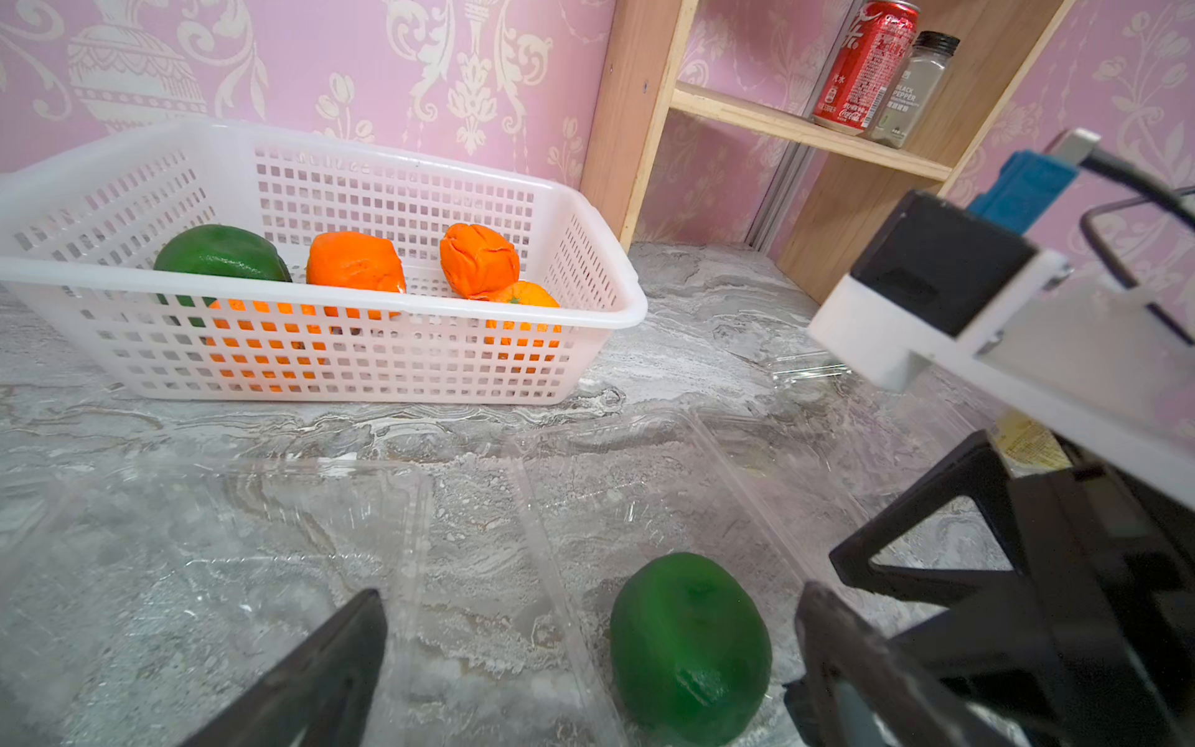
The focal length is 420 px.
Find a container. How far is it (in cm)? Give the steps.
Location: (877, 42)
Edge pixels: (838, 50), (892, 77)
Apparent span = sqrt((892 - 838)^2 + (77 - 50)^2) = 60 px
Real span ≈ 6.6 cm
Depth = focal length * real span / apparent span = 420 * 6.6 / 60 = 46.2 cm
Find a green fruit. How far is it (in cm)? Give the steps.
Location: (691, 647)
Edge pixels: (611, 655), (770, 645)
Apparent span = sqrt((770 - 611)^2 + (655 - 645)^2) = 159 px
Real span ≈ 6.8 cm
Depth = focal length * real span / apparent span = 420 * 6.8 / 159 = 18.0 cm
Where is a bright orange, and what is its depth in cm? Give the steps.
Location: (479, 258)
Edge pixels: (443, 269), (512, 245)
Apparent span = sqrt((512 - 443)^2 + (269 - 245)^2) = 73 px
Real span ≈ 6.8 cm
Depth = focal length * real span / apparent span = 420 * 6.8 / 73 = 39.1 cm
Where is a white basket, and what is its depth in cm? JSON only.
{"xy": [412, 343], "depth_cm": 25.3}
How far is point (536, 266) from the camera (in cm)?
46.6
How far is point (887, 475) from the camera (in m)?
0.383
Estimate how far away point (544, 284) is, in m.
0.471
